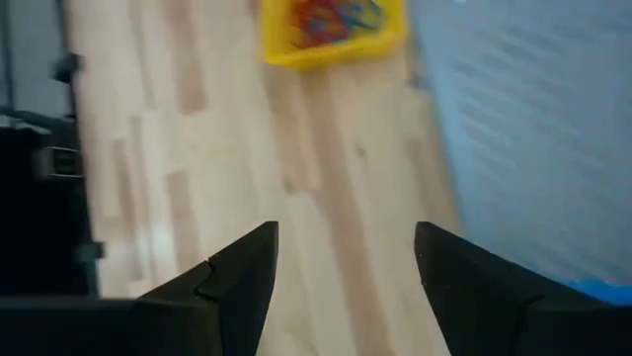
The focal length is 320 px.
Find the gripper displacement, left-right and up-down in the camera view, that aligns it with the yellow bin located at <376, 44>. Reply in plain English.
Roughly 51 millimeters to the right and 71 millimeters up.
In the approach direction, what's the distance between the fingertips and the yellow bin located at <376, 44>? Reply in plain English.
Around 265 millimeters forward.
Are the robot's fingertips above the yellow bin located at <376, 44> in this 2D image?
No.
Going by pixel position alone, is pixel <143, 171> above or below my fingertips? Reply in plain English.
Pixel <143, 171> appears above the fingertips in the image.
